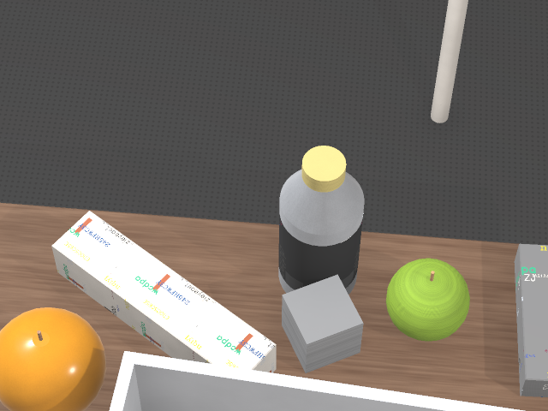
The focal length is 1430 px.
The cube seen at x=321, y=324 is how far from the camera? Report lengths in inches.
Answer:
Approximately 40.0 inches
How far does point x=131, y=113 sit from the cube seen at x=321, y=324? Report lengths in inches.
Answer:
Approximately 51.4 inches
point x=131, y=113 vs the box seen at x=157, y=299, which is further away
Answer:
Point x=131, y=113
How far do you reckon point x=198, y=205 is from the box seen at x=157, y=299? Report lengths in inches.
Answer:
Approximately 45.1 inches
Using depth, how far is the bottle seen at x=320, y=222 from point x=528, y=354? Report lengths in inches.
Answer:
Approximately 7.1 inches
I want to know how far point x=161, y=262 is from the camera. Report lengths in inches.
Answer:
Approximately 41.3 inches
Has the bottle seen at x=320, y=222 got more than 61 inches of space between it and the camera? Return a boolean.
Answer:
False
